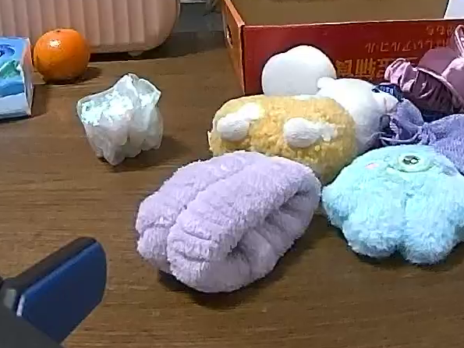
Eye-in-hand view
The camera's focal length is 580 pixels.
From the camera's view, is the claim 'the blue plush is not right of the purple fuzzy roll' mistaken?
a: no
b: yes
b
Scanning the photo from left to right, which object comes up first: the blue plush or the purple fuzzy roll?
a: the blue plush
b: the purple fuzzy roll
b
